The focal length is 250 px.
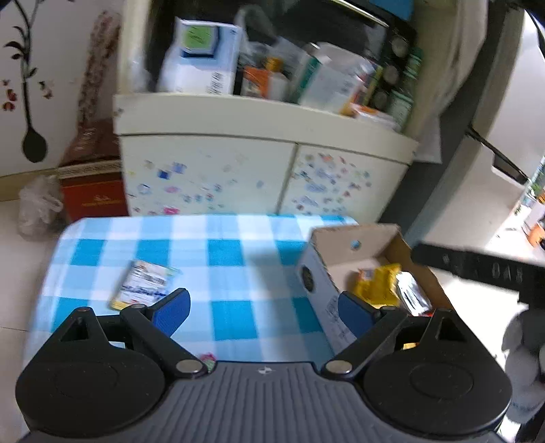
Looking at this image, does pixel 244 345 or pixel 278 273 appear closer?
pixel 244 345

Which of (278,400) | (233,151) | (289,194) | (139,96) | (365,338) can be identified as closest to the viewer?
(278,400)

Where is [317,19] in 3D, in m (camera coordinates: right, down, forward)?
(0.089, -0.361, 0.308)

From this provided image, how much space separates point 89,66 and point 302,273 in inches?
30.84

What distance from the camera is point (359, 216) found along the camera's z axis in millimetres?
530

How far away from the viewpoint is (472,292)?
2.764 feet

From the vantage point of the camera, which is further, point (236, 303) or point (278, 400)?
point (236, 303)

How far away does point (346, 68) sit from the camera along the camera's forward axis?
0.913 ft

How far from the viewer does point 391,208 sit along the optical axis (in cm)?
57.8

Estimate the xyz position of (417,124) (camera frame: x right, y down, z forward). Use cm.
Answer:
(30.8, -21.9, 40.9)

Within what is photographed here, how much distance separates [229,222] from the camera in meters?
0.421

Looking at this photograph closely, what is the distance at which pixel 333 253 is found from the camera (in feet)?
1.204

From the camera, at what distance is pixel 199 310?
0.970ft

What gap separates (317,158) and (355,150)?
2.92 inches

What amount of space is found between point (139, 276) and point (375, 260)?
373 millimetres

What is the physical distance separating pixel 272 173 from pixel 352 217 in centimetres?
22.6

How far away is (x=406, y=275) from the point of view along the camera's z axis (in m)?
0.355

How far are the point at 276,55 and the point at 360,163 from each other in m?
0.240

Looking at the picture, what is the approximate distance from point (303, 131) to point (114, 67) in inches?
24.26

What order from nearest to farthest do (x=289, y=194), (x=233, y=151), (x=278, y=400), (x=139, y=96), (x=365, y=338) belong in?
(x=278, y=400), (x=365, y=338), (x=139, y=96), (x=233, y=151), (x=289, y=194)

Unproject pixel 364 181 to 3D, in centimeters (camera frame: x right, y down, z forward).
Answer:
(19.4, -10.1, 46.0)

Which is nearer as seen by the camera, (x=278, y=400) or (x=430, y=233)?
(x=278, y=400)

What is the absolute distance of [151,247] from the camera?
350 mm
